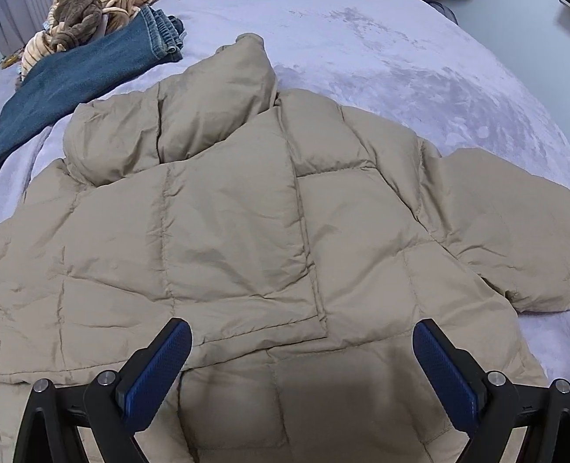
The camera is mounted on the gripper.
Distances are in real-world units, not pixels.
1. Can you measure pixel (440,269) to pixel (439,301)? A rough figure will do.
About 2 centimetres.
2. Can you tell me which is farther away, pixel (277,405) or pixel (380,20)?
Pixel (380,20).
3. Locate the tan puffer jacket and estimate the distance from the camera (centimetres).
(233,224), 17 centimetres
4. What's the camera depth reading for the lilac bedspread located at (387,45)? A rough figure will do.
About 37 centimetres.
